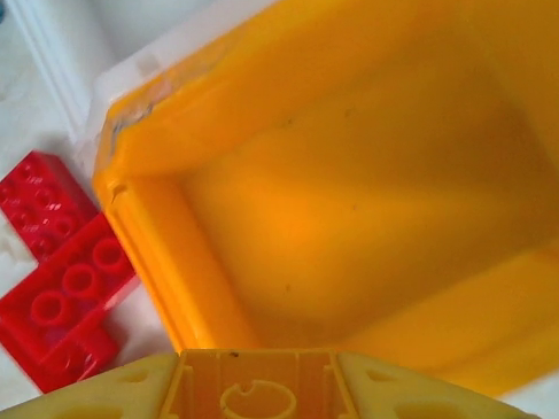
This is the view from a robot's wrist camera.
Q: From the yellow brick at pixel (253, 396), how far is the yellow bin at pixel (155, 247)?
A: 94 mm
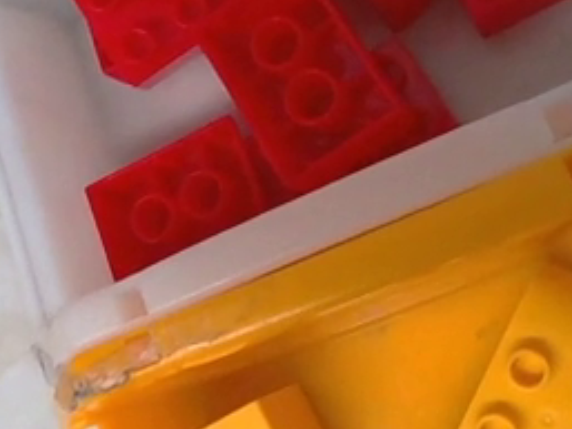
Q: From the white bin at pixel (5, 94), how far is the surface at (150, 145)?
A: 46 mm
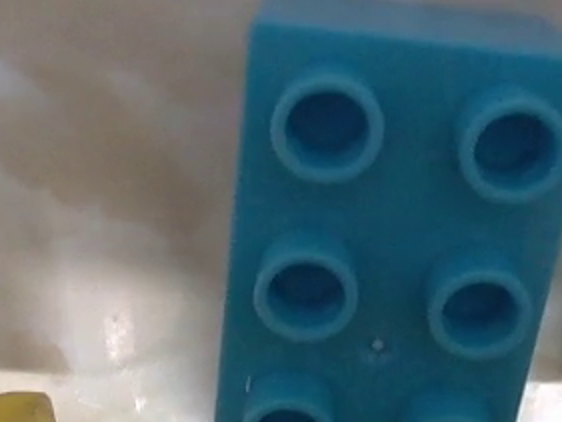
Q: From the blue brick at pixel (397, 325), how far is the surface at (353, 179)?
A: 16 mm
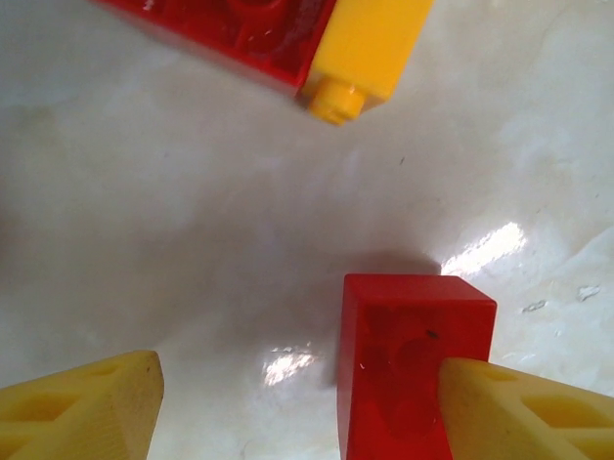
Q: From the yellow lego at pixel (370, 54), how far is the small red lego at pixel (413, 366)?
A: 67 mm
